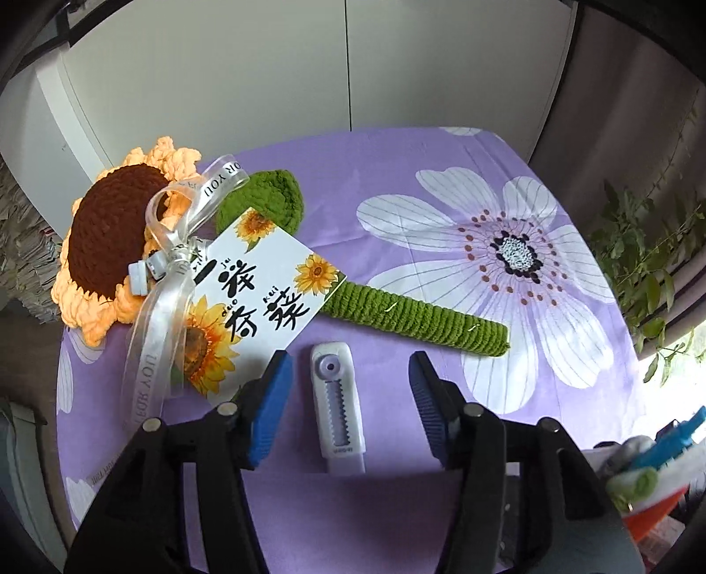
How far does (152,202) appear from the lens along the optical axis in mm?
130

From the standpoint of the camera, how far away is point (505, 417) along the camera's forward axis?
13.9cm

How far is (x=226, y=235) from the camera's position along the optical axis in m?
0.167

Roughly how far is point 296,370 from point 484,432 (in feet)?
0.392

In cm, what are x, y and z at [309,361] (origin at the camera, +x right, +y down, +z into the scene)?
(-2.7, 4.5, 16.1)

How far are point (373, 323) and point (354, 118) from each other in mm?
473

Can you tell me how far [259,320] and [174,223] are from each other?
0.321 feet

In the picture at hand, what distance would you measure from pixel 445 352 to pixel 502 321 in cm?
5.1

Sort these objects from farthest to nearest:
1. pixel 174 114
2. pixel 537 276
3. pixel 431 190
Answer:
pixel 174 114 > pixel 431 190 > pixel 537 276

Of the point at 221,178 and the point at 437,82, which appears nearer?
the point at 221,178

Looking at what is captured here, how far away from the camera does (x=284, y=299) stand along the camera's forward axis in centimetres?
15.1

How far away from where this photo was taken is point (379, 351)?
0.164 m

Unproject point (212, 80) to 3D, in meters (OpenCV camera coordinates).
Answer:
(-0.243, -0.357, 0.312)

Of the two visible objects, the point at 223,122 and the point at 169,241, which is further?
the point at 223,122

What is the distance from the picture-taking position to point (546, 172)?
2.002ft

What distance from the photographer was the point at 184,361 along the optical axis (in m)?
0.132

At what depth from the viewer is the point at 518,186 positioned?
0.795 ft

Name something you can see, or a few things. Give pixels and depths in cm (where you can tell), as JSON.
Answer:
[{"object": "printed card", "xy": [256, 292], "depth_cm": 15.2}, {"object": "crochet sunflower", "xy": [110, 239]}, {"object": "green stem", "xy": [415, 318], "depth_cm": 15.1}, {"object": "purple flowered tablecloth", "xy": [397, 177], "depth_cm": 24.5}, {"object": "white utility cutter", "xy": [338, 411], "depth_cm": 13.9}]
